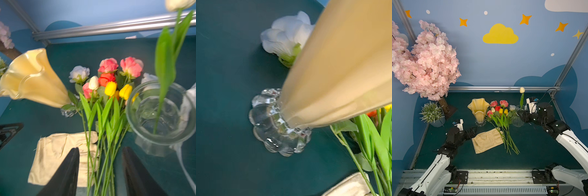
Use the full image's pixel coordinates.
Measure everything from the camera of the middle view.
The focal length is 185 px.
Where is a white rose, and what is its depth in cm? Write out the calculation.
Position in the image: (286, 34)
Edges: (273, 53), (303, 11)
Size in the image = sqrt((303 - 273)^2 + (53 - 11)^2) = 52 px
Real size: about 7.1 cm
Depth = focal length * real size / size in the image = 185 * 7.1 / 52 = 25.3 cm
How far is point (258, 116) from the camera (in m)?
0.215
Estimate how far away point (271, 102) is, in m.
0.216
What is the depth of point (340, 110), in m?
0.162
